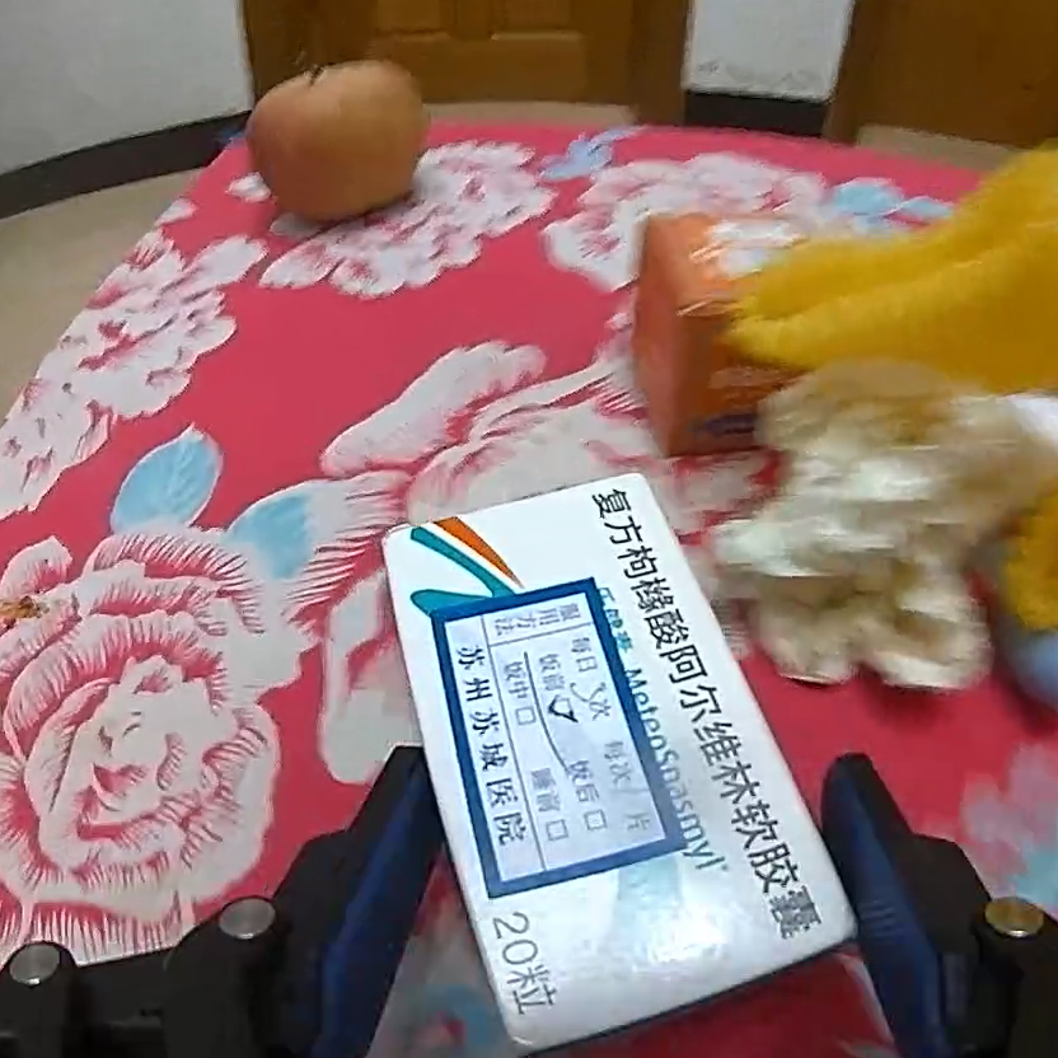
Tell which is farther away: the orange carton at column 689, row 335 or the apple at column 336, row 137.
The apple.
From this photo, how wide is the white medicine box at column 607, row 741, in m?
Approximately 0.049 m.
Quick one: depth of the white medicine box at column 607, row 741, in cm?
Approximately 11.0 cm.
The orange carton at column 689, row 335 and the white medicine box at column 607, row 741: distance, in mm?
Approximately 99 mm.
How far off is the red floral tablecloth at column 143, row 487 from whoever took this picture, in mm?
Approximately 183 mm.
